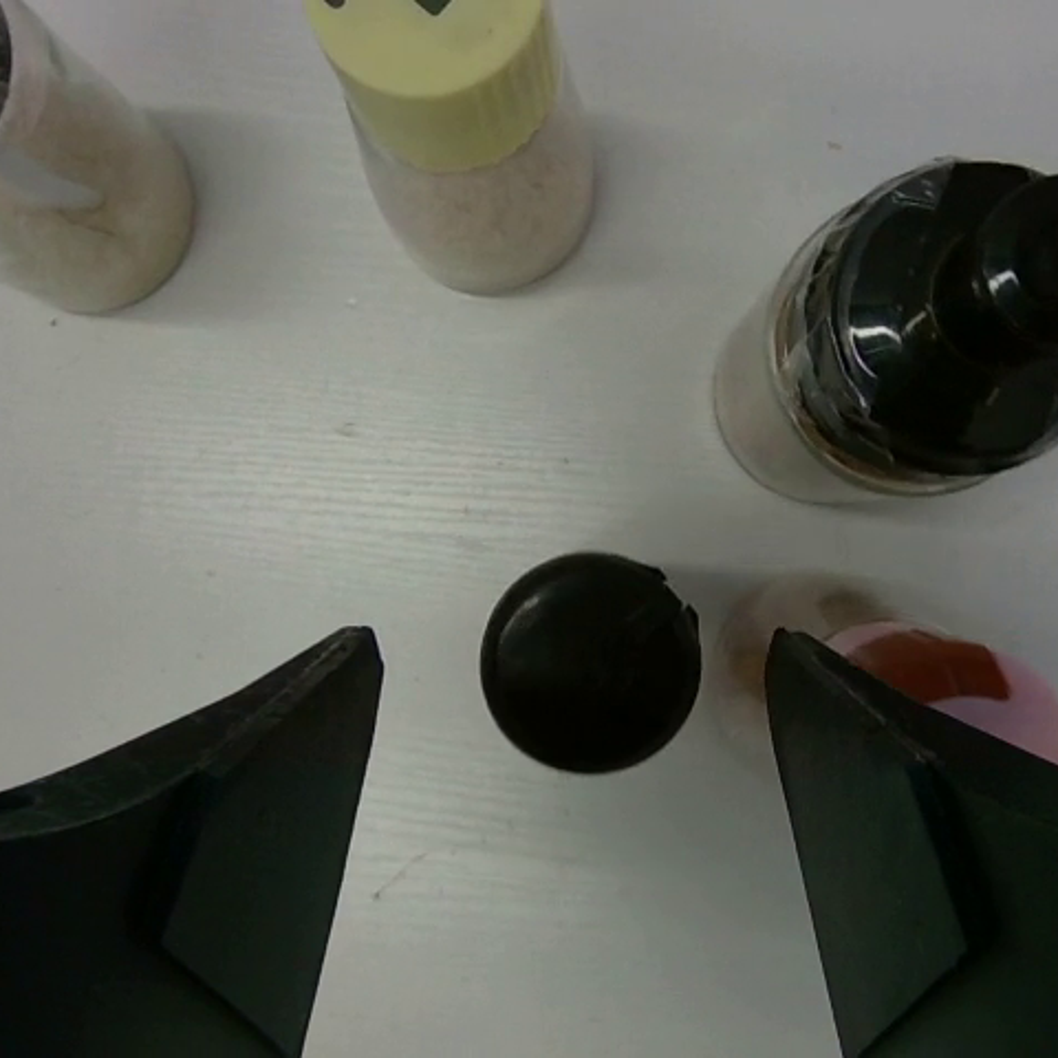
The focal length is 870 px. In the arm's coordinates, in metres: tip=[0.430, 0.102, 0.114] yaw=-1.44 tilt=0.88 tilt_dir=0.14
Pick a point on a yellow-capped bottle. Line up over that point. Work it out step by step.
Yellow-capped bottle: at (448, 111)
Spot straight below the gripper: (569, 643)
Offset right in the picture ≈ -0.022 m
Offset up in the picture ≈ 0.100 m
Picture right, in the arm's axes = (cos(yaw), sin(yaw)) = (cos(-1.44), sin(-1.44)) = (0.130, -0.991)
Picture up, in the arm's axes = (-sin(yaw), cos(yaw)) = (0.991, 0.130)
Move = offset right × picture right + offset up × picture up = -0.022 × (0.130, -0.991) + 0.100 × (0.991, 0.130) = (0.096, 0.035) m
Goal = tip + move = (0.430, 0.102) + (0.096, 0.035) = (0.526, 0.137) m
Distance to move = √(0.096² + 0.035²) = 0.102 m
Already lined up (within 0.02 m)? 0.102 ≥ 0.02, so no
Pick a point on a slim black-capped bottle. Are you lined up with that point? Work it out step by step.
Slim black-capped bottle: at (591, 662)
Spot straight below the gripper: (569, 643)
Offset right in the picture ≈ 0.004 m
Offset up in the picture ≈ -0.003 m
Picture right, in the arm's axes = (cos(yaw), sin(yaw)) = (cos(-1.44), sin(-1.44)) = (0.130, -0.991)
Picture up, in the arm's axes = (-sin(yaw), cos(yaw)) = (0.991, 0.130)
Move = offset right × picture right + offset up × picture up = 0.004 × (0.130, -0.991) + (-0.003) × (0.991, 0.130) = (-0.002, -0.004) m
Goal = tip + move = (0.430, 0.102) + (-0.002, -0.004) = (0.428, 0.098) m
Distance to move = √((-0.002)² + (-0.004)²) = 0.004 m
Lined up (within 0.02 m)? 0.004 < 0.02, so yes
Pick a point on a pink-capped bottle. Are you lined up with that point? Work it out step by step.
Pink-capped bottle: at (962, 686)
Spot straight below the gripper: (569, 643)
Offset right in the picture ≈ 0.069 m
Offset up in the picture ≈ -0.008 m
Picture right, in the arm's axes = (cos(yaw), sin(yaw)) = (cos(-1.44), sin(-1.44)) = (0.130, -0.991)
Picture up, in the arm's axes = (-sin(yaw), cos(yaw)) = (0.991, 0.130)
Move = offset right × picture right + offset up × picture up = 0.069 × (0.130, -0.991) + (-0.008) × (0.991, 0.130) = (0.001, -0.069) m
Goal = tip + move = (0.430, 0.102) + (0.001, -0.069) = (0.431, 0.033) m
Distance to move = √(0.001² + (-0.069)²) = 0.069 m
Lined up (within 0.02 m)? 0.069 ≥ 0.02, so no
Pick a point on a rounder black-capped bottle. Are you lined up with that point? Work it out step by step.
Rounder black-capped bottle: at (951, 309)
Spot straight below the gripper: (569, 643)
Offset right in the picture ≈ 0.063 m
Offset up in the picture ≈ 0.054 m
Picture right, in the arm's axes = (cos(yaw), sin(yaw)) = (cos(-1.44), sin(-1.44)) = (0.130, -0.991)
Picture up, in the arm's axes = (-sin(yaw), cos(yaw)) = (0.991, 0.130)
Move = offset right × picture right + offset up × picture up = 0.063 × (0.130, -0.991) + 0.054 × (0.991, 0.130) = (0.062, -0.055) m
Goal = tip + move = (0.430, 0.102) + (0.062, -0.055) = (0.492, 0.047) m
Distance to move = √(0.062² + (-0.055)²) = 0.083 m
Lined up (within 0.02 m)? 0.083 ≥ 0.02, so no
